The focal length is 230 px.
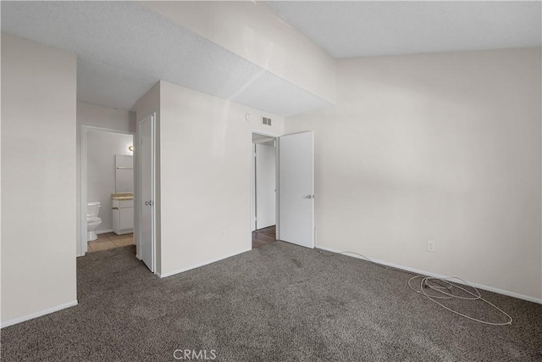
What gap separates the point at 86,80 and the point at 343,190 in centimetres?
363

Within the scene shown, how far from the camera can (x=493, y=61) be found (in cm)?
239

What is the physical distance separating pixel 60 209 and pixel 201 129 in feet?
5.56

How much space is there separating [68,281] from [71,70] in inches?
75.8

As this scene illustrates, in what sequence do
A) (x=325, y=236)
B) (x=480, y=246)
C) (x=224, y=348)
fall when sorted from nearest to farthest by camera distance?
1. (x=224, y=348)
2. (x=480, y=246)
3. (x=325, y=236)

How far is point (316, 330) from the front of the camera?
177cm

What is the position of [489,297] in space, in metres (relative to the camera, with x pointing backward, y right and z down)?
(-2.30, 2.20, 1.17)

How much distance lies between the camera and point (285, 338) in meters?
1.67

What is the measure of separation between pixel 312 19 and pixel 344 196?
235 cm

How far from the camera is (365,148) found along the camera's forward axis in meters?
3.30

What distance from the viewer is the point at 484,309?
6.84ft

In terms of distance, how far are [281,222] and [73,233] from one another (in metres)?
2.95

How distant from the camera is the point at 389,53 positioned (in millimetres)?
2982

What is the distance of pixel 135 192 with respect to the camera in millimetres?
3676

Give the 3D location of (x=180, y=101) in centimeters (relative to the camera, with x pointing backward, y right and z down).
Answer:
(-285, -113, -99)

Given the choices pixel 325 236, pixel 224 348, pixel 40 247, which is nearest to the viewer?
pixel 224 348

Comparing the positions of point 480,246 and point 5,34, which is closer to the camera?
point 5,34

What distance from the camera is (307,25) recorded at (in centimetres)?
263

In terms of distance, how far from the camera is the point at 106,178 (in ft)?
16.4

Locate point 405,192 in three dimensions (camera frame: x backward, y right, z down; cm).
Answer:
(-297, 175, 15)

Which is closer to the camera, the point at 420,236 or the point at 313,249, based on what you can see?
the point at 420,236

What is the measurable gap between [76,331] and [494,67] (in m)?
4.53

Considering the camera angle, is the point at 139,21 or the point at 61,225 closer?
the point at 139,21
